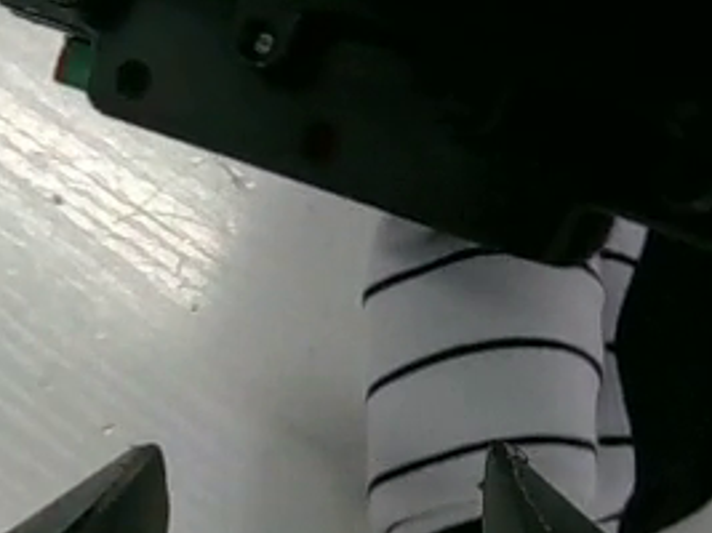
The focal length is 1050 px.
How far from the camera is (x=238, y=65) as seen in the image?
104 millimetres

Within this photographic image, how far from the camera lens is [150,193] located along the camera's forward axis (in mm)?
210

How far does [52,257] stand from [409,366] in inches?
3.33

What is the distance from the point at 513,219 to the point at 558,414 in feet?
0.207

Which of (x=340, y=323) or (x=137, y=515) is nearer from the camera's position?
(x=137, y=515)

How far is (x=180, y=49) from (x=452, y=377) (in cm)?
6.9

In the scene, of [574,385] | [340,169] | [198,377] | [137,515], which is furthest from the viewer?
[198,377]

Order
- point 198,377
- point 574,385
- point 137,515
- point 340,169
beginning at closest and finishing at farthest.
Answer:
point 340,169
point 137,515
point 574,385
point 198,377

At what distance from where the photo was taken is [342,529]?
0.197m

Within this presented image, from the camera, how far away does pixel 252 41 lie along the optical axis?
102mm

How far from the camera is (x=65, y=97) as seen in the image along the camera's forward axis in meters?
0.213

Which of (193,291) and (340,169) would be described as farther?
(193,291)

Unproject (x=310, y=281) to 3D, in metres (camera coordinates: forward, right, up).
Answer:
(0.208, -0.009, -0.003)

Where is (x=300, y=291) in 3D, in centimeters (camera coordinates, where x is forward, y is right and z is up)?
(20.7, -1.1, -0.5)

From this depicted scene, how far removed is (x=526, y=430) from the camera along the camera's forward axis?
0.501 ft

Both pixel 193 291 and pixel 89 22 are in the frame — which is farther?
pixel 193 291

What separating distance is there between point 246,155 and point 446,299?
5.7cm

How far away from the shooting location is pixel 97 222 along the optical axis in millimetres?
208

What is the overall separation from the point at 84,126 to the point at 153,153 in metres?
0.015

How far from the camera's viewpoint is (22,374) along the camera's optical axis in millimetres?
200

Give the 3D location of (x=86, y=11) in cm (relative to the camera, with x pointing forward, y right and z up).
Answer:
(10.4, -2.6, 2.5)

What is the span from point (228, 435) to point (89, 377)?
29 mm

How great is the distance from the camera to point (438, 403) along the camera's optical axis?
0.508ft
